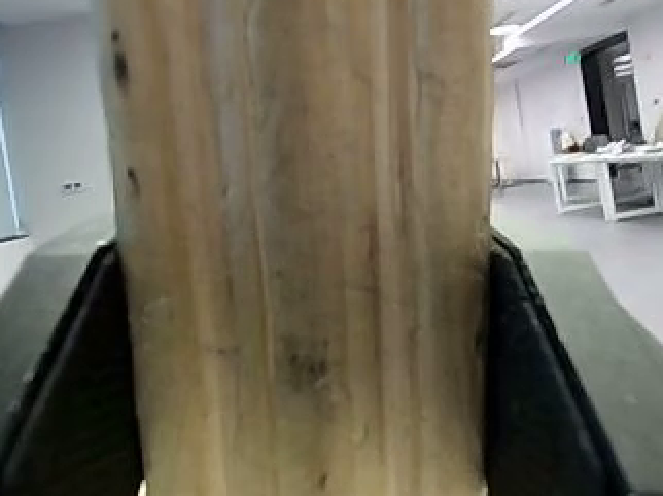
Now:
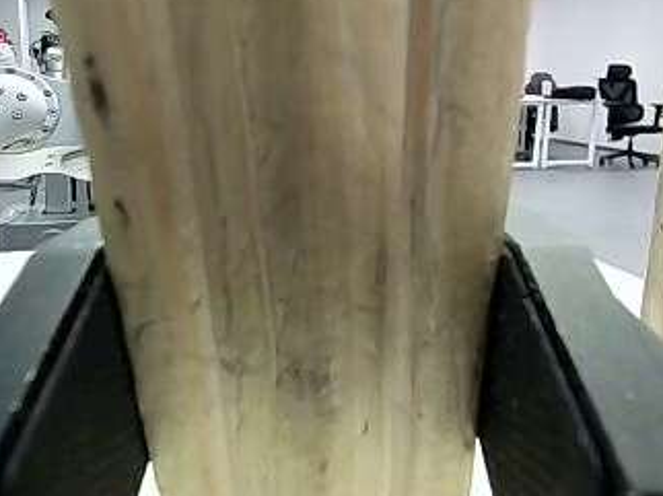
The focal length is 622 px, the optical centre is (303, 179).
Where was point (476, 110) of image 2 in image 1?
moved
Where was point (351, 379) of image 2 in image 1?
moved
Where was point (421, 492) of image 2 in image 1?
moved
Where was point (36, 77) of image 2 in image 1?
hidden
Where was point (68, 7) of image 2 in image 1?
moved
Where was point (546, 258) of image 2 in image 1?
on the gripper
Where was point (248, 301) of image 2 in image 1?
moved
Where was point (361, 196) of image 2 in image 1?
moved
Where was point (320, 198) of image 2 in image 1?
moved
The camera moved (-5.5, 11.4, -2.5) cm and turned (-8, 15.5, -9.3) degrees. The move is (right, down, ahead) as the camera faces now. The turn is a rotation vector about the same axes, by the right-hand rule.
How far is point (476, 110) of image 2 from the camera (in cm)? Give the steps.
Same point in image 1: it moved, so can't triangulate
Depth by eye ≈ 6.5 cm
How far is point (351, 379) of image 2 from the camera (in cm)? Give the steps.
Same point in image 1: it moved, so can't triangulate
Depth by eye ≈ 7.5 cm
